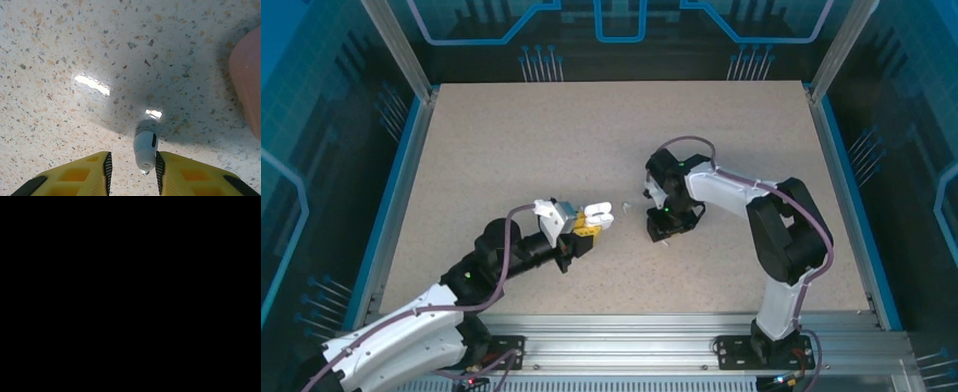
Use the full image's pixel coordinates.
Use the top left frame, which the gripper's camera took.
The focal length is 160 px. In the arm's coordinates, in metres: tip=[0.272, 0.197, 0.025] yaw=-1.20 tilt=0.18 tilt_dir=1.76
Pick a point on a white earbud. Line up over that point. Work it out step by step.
White earbud: pixel (145, 150)
Where the gripper would land: (133, 158)
Error right in the picture ≈ 0.006 m
Error up in the picture ≈ 0.005 m
Picture right, in the arm's axes = (cos(yaw), sin(yaw)) = (cos(-1.20), sin(-1.20)) = (0.362, -0.932)
Picture up, in the arm's axes = (-sin(yaw), cos(yaw)) = (0.932, 0.362)
Move = error right × picture right + error up × picture up = 0.006 × (0.362, -0.932) + 0.005 × (0.932, 0.362) = (0.007, -0.004) m
Goal = tip + move = (0.272, 0.197) + (0.007, -0.004) = (0.279, 0.193) m
Length of the move = √(0.007² + (-0.004)²) = 0.008 m
Lined up before the move (within 0.02 m)? 0.008 < 0.02, so yes
